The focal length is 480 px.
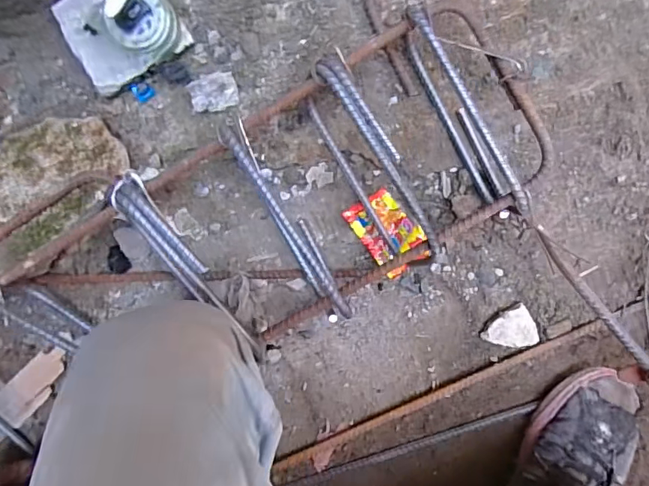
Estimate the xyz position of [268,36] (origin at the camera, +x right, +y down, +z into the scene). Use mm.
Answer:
(-53, -211, 513)

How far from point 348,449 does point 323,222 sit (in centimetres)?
26.2

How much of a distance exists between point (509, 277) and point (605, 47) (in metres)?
0.258

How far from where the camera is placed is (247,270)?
1.770 feet

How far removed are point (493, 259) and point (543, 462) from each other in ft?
0.703

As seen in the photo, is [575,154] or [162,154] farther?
[162,154]

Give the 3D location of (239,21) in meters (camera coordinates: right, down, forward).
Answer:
(-0.083, -0.224, 0.513)

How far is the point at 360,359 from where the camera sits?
1.778ft

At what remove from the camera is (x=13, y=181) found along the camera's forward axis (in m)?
0.513

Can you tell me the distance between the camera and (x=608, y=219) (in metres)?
0.491

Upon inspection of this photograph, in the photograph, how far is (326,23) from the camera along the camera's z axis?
1.647 ft

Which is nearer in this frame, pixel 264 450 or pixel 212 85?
pixel 264 450

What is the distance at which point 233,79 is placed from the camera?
51.6 cm

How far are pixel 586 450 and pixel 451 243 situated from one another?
0.830ft

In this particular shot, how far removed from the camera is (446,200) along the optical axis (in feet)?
1.671

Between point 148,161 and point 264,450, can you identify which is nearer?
point 264,450

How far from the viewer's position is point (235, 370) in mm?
349

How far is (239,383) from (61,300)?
1.047 feet

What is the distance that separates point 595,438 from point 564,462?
0.145ft

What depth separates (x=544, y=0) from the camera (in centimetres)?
47.0

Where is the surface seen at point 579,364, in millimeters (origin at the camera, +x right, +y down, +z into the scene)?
(290, 138, 511)
